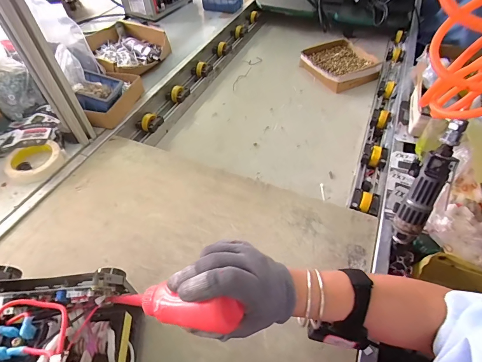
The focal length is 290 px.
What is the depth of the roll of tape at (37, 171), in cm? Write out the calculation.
Endpoints: (4, 171), (64, 156)
Physical span ≈ 13.3 cm
Span in pixels = sqrt((64 - 4)^2 + (171 - 156)^2) = 62 px
Distance = focal length * physical span / span in pixels = 290 * 13.3 / 62 = 62.2 cm
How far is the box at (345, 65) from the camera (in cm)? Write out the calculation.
Endpoints: (299, 64), (381, 64)
Physical span ≈ 27.8 cm
Span in pixels = 381 - 299 = 82 px
Distance = focal length * physical span / span in pixels = 290 * 27.8 / 82 = 98.3 cm
